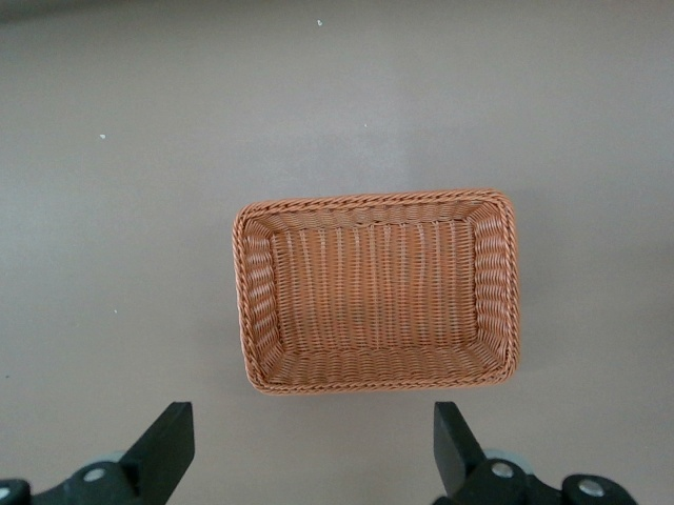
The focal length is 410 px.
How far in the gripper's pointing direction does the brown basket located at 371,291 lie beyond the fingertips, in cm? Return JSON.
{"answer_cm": 39.0}
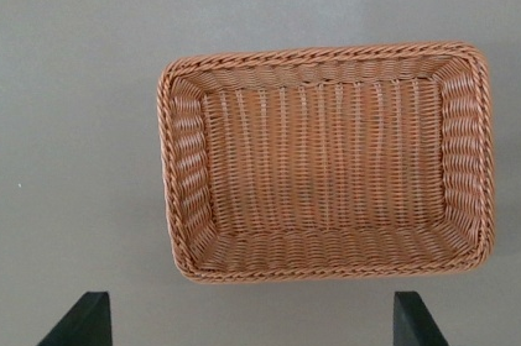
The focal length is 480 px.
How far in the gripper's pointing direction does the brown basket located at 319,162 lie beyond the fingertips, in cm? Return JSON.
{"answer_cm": 39.0}
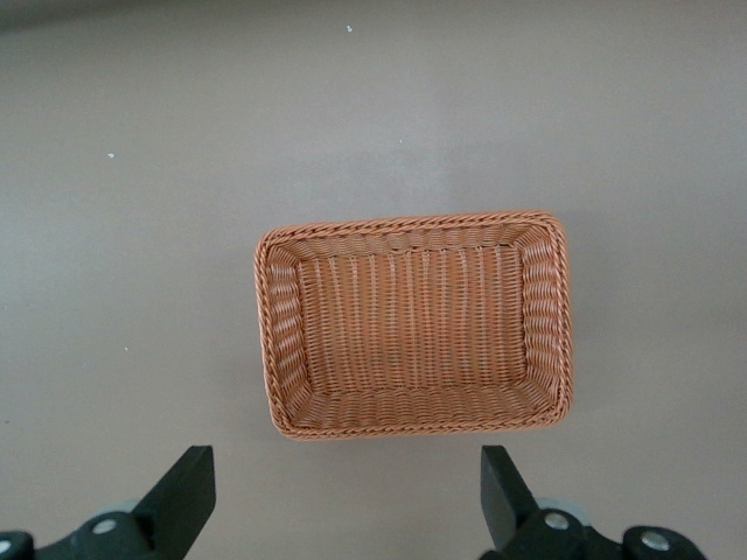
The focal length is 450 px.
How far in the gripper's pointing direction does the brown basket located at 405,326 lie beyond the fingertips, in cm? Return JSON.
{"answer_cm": 39.1}
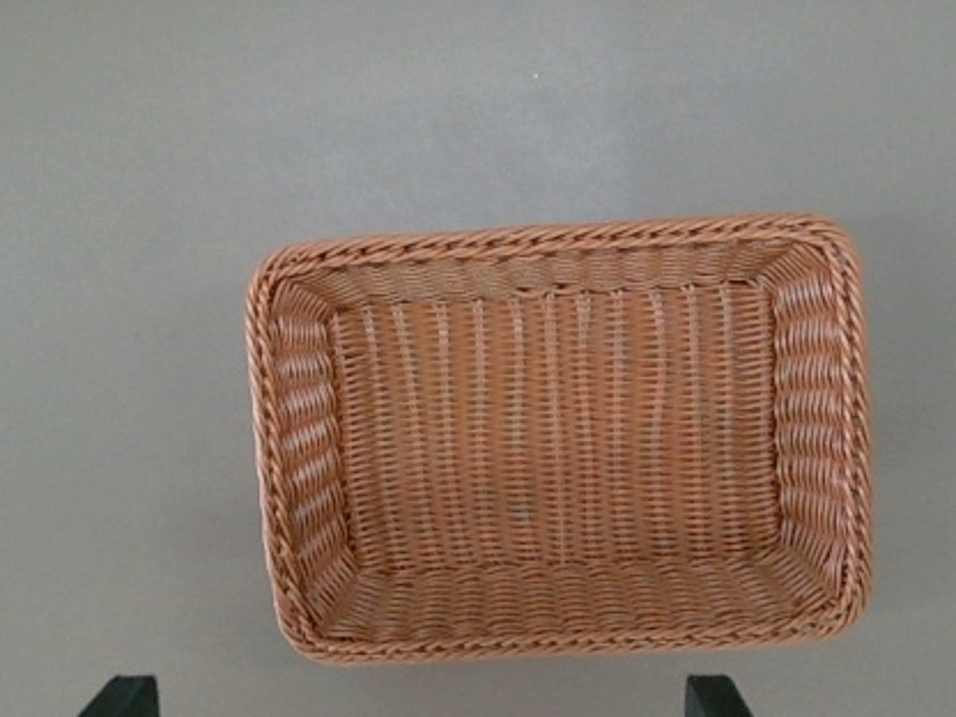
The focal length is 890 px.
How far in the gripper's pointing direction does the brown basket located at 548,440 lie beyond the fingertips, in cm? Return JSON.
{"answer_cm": 39.0}
